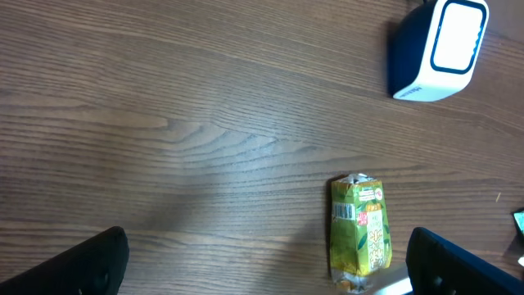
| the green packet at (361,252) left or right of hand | right |
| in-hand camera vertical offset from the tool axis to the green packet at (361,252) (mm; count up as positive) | -172 |
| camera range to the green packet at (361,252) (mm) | 307 |
